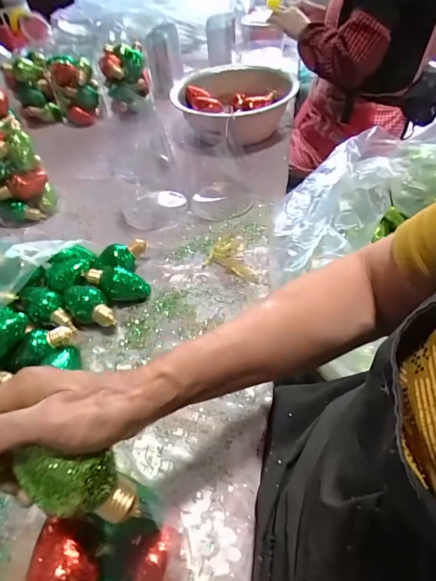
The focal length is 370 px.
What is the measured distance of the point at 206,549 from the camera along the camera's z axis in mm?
359

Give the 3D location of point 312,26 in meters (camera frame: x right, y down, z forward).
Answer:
(0.228, -0.640, 0.907)

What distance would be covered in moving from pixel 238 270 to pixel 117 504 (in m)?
0.398

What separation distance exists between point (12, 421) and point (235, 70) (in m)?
0.989

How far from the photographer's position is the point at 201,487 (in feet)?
1.295

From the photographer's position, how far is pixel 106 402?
220mm

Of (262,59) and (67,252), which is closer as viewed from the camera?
(67,252)

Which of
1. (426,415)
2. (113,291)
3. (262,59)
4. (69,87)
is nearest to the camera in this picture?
(426,415)

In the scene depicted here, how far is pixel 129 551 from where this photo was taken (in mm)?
324

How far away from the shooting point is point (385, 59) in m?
0.861

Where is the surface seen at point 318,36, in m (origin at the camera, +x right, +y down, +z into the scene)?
(0.231, -0.582, 0.857)

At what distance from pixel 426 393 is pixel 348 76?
92.8 cm

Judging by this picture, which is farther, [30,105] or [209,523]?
[30,105]

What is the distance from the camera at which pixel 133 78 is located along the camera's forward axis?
3.126ft

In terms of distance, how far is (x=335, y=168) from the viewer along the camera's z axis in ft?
2.065

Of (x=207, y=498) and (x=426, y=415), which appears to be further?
(x=207, y=498)

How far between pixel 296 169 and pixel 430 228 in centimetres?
91.7

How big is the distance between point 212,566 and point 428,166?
729mm

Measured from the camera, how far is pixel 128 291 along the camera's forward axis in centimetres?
56.2

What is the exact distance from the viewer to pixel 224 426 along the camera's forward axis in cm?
43.2

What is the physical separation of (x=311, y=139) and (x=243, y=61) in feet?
1.740

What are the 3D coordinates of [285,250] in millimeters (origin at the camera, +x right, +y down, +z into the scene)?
(97, -57, 537)

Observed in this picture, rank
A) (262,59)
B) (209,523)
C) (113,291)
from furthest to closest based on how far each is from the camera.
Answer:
(262,59) → (113,291) → (209,523)
